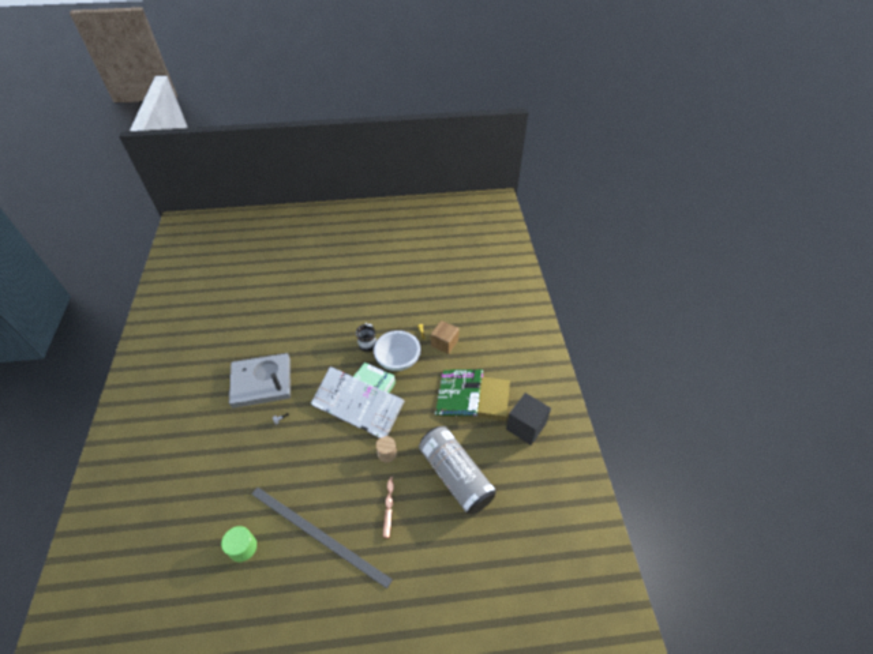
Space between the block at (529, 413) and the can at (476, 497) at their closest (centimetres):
8.9
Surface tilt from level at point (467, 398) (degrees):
16
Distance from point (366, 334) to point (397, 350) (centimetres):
6.8
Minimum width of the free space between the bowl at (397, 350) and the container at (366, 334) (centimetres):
0.9
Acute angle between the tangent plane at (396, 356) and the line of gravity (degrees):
89
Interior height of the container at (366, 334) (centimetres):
3.7
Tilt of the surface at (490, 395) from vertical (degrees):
90
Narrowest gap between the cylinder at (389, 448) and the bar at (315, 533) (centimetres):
13.6
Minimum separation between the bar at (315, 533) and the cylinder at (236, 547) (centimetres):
4.5
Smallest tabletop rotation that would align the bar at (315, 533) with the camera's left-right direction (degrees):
32
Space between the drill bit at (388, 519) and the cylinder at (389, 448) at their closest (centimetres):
2.9
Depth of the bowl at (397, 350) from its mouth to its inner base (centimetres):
2.6
